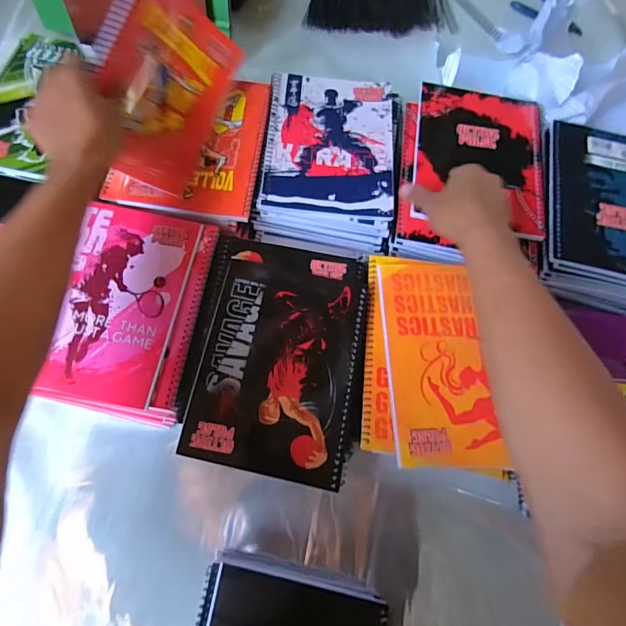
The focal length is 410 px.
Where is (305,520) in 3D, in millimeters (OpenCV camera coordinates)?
(-10, 201, 427)

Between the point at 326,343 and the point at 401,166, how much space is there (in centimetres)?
23.3

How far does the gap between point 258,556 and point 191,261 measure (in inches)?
11.64

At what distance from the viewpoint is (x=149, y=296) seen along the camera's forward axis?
15.87 inches

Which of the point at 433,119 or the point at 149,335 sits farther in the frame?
the point at 433,119

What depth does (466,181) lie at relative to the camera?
384 mm

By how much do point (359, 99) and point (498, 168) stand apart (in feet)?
0.606

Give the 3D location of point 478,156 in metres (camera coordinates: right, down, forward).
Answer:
(0.193, -0.187, 0.497)

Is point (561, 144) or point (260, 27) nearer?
point (561, 144)

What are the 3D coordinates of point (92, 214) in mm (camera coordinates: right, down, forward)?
(-238, -106, 417)

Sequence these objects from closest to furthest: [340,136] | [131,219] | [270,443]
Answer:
[270,443] → [131,219] → [340,136]

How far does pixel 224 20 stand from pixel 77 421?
0.513 metres

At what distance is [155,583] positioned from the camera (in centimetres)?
39.8

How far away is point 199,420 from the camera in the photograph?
376 millimetres

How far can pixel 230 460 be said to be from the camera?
372 millimetres

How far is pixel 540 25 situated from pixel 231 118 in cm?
42.2

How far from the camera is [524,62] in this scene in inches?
21.12

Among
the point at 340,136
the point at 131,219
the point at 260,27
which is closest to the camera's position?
the point at 131,219

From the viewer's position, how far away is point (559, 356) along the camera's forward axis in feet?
0.964

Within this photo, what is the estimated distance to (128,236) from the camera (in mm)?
418

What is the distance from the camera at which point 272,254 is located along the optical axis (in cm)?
43.5

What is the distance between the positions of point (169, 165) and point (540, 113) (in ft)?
1.559

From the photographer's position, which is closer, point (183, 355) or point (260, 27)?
point (183, 355)
